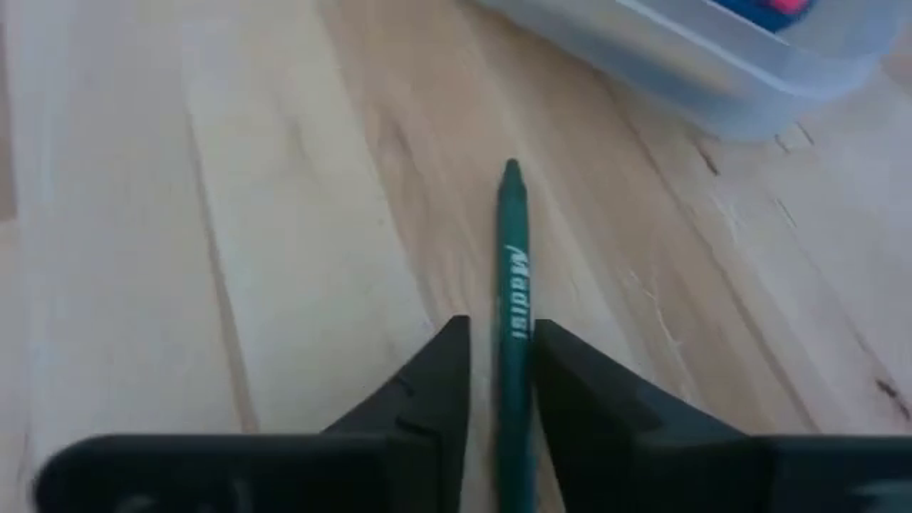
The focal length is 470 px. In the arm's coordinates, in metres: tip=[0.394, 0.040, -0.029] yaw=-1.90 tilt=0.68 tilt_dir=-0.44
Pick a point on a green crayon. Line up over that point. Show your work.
Green crayon: pixel (509, 291)
Going straight down, the gripper lands at: (502, 339)
Gap right in the picture ≈ -0.002 m
Gap up in the picture ≈ 0.007 m
Picture right, in the arm's axes = (cos(yaw), sin(yaw)) = (cos(-1.90), sin(-1.90)) = (-0.323, -0.946)
Picture up, in the arm's axes = (-sin(yaw), cos(yaw)) = (0.946, -0.323)
Move = gap right × picture right + gap up × picture up = -0.002 × (-0.323, -0.946) + 0.007 × (0.946, -0.323) = (0.007, 0.000) m
Goal = tip + move = (0.394, 0.040) + (0.007, 0.000) = (0.401, 0.040) m
Distance to move = √(0.007² + 0.000²) = 0.007 m
Already lined up (within 0.02 m)? 0.007 < 0.02, so yes
